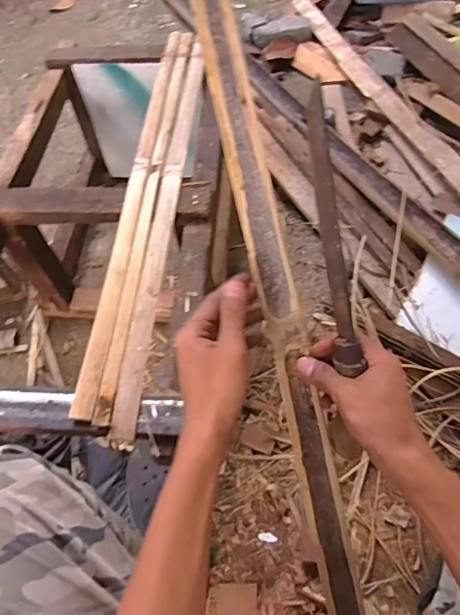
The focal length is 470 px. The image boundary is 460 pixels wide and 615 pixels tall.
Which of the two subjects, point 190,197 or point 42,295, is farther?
point 42,295

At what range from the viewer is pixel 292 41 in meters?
1.425

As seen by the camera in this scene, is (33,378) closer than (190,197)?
No

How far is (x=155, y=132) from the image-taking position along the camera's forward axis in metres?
0.817

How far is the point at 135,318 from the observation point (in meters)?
0.645

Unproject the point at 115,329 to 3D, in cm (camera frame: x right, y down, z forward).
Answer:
(-15.2, 2.6, 64.0)

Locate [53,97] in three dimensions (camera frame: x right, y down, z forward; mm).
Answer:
(-369, -438, 943)

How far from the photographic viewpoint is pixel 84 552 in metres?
0.444

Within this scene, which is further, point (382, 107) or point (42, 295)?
point (382, 107)

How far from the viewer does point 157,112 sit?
0.849m

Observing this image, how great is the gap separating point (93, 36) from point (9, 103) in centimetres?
42.5

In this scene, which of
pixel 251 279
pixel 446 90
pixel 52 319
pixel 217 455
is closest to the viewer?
pixel 217 455

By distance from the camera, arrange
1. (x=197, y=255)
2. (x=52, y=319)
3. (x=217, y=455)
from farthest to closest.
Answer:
(x=52, y=319) → (x=197, y=255) → (x=217, y=455)

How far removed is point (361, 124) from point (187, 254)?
81.5 cm

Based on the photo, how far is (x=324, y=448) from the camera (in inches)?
19.63

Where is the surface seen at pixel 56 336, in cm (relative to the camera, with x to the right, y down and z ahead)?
(-38.0, 6.0, 105.6)

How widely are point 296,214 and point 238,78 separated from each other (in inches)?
29.69

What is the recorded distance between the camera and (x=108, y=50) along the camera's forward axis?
974mm

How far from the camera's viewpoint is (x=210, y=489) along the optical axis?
387mm

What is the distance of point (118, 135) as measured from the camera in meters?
1.131

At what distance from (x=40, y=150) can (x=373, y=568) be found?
0.961m

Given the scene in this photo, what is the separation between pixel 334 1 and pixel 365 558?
1.604 m

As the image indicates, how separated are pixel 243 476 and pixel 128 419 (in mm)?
409
